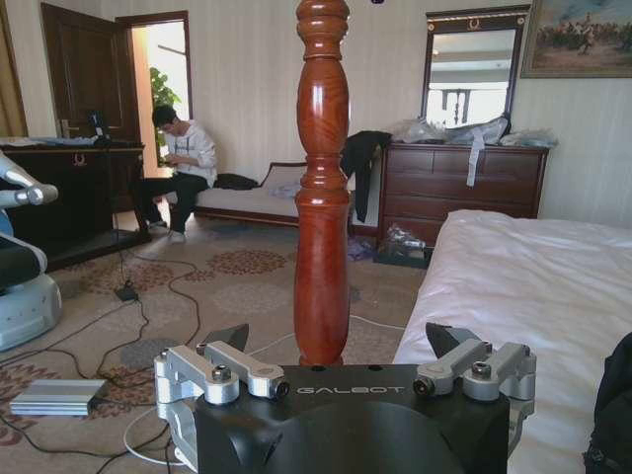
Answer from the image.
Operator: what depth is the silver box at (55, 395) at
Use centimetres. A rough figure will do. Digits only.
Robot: 131
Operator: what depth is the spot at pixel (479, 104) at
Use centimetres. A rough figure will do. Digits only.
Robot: 317
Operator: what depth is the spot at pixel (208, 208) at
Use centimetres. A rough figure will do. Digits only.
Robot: 357
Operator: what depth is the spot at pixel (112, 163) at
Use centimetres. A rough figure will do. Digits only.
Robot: 293
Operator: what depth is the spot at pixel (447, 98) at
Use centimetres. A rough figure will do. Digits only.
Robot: 323
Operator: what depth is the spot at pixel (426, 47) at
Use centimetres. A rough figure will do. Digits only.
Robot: 323
